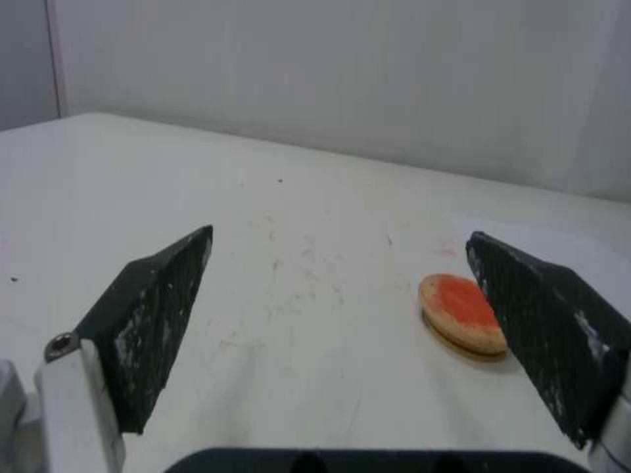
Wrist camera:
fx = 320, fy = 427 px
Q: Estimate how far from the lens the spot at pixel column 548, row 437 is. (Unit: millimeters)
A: It's about 168mm away.
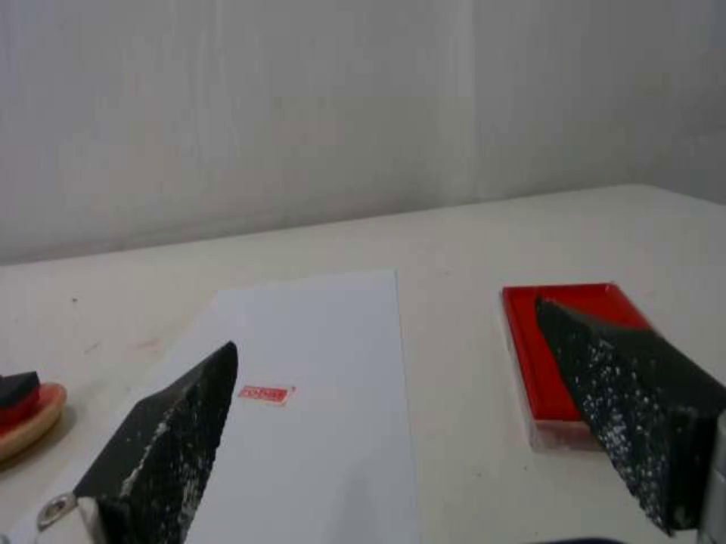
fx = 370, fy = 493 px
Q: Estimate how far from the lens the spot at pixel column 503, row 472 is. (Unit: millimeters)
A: It's about 191mm away.
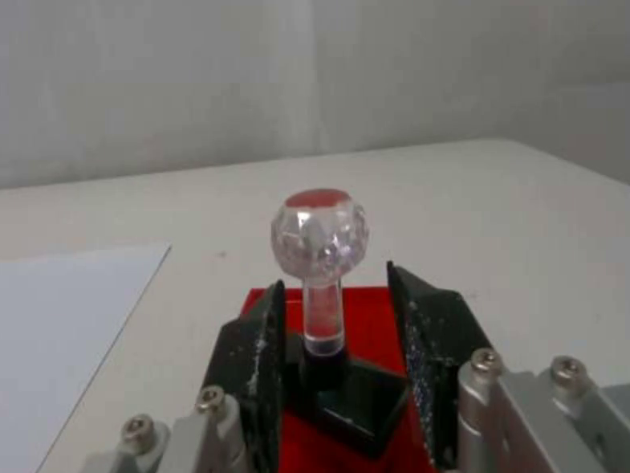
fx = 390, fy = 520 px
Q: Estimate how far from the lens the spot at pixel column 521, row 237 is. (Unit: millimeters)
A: It's about 305mm away.
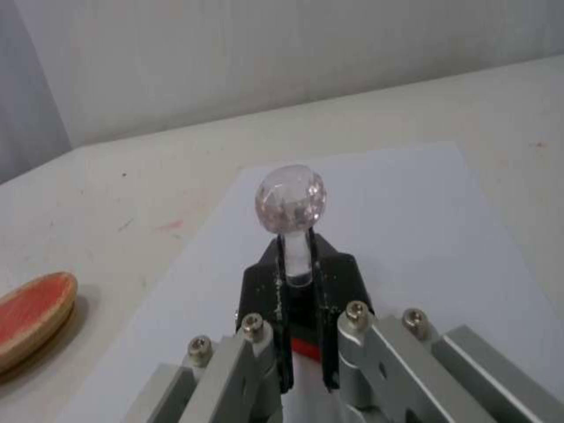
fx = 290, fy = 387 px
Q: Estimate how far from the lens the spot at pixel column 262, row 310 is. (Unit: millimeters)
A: It's about 96mm away.
